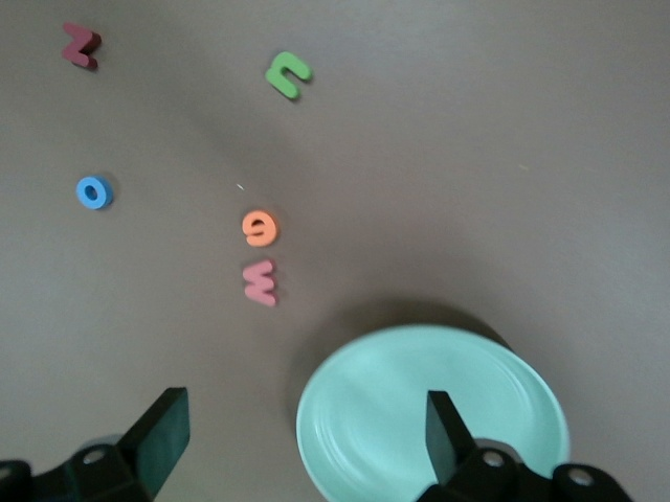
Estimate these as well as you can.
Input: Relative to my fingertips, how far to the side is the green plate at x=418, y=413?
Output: Right 7.6 centimeters
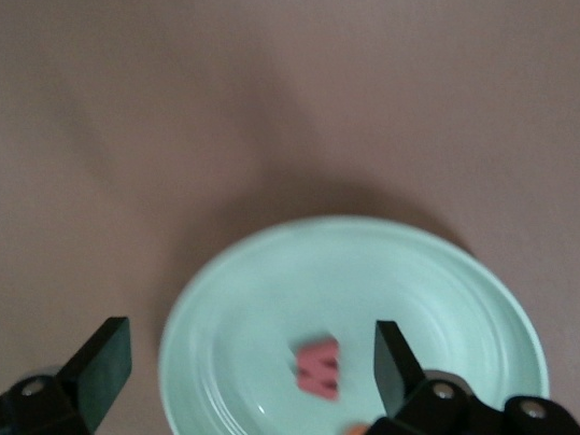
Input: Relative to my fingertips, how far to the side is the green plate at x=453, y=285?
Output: Right 9.9 centimeters
